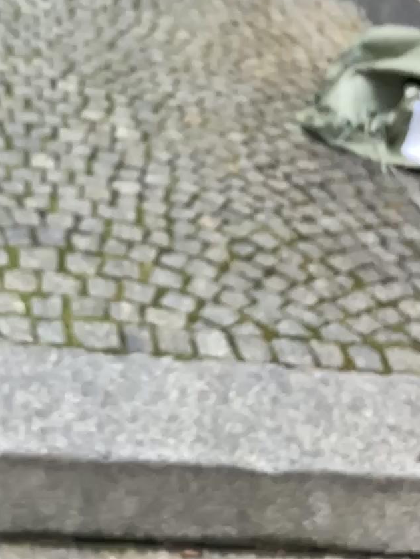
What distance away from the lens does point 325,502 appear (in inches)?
58.4

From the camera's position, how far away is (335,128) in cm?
245

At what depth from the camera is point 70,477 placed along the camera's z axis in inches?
53.7

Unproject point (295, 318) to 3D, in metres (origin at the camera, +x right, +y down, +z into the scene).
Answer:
(0.14, 0.06, 1.77)

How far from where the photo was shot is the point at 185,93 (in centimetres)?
255

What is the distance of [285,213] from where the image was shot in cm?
208

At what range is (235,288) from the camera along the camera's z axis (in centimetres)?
181

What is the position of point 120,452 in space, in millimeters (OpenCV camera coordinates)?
(-118, 227, 1427)

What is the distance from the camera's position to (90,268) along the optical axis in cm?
176

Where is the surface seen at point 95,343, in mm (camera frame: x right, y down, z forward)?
(-170, 94, 1601)

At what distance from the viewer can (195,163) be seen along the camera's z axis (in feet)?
7.24

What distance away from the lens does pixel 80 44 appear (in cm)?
274
